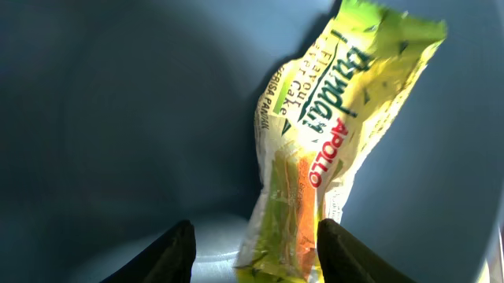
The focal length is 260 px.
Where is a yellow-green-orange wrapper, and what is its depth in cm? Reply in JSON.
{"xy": [333, 97], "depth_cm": 10.3}
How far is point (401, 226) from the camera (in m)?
0.111
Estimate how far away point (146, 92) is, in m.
0.104
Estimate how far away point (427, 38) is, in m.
0.097
